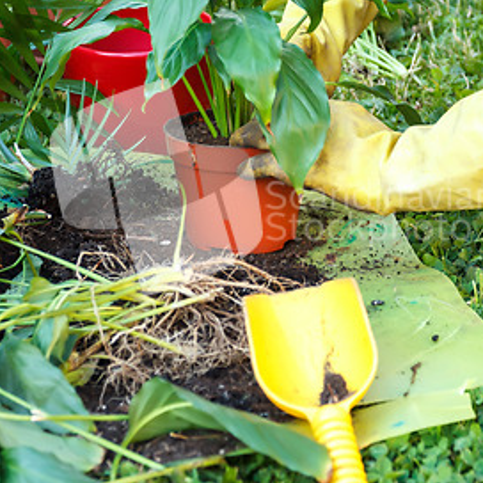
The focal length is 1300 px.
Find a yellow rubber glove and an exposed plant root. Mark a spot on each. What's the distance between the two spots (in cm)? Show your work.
Yellow rubber glove: at (412, 160), depth ≈ 106.4 cm
Exposed plant root: at (189, 325), depth ≈ 100.8 cm
Gap across the image ≈ 22.1 cm
Depth gap = 106.4 - 100.8 = 5.6 cm
Straight-line distance = √(gap across the image² + depth gap²) = √(22.1² + 5.6²) = 22.8 cm
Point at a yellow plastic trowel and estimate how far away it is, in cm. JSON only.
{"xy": [320, 380], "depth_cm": 95.5}
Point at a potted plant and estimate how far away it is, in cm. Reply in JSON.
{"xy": [235, 70], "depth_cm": 93.6}
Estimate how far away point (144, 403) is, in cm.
90.4
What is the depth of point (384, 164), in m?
1.076
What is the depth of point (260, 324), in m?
0.983
